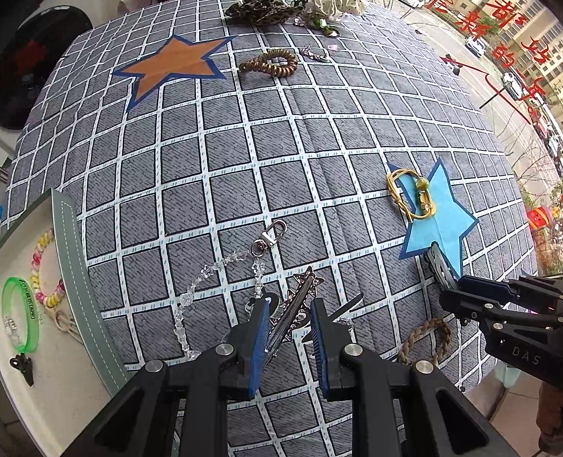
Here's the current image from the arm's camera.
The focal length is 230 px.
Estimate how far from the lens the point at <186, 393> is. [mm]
59 mm

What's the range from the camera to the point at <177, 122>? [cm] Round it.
18 cm

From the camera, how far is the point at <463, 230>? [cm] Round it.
20 cm

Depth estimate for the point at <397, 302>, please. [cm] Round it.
17 cm

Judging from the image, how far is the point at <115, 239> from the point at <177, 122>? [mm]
114 mm

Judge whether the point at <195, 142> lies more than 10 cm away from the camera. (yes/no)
yes

